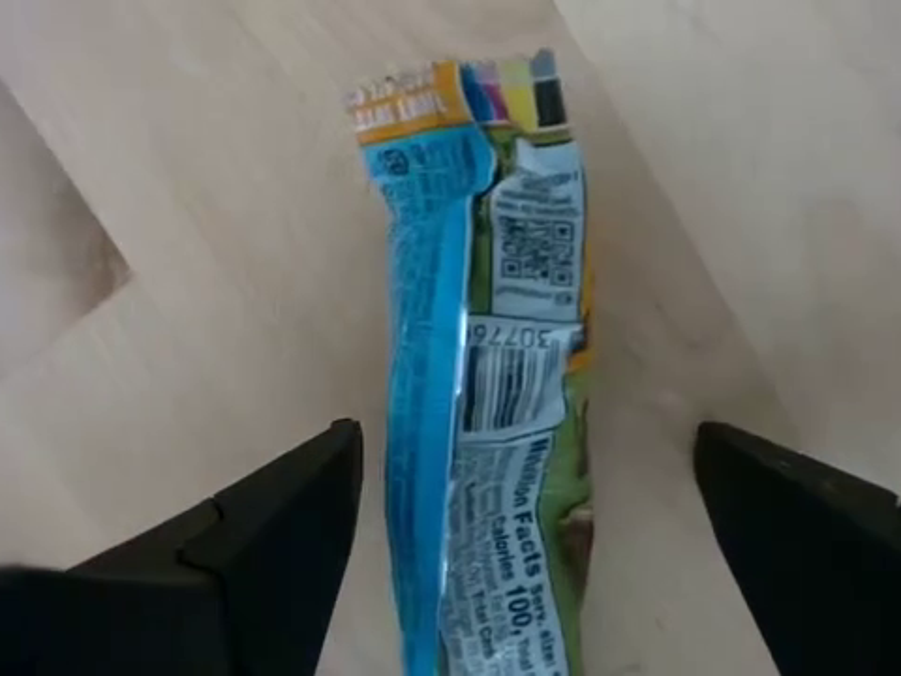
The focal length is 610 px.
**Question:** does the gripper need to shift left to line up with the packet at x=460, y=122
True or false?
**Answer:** true

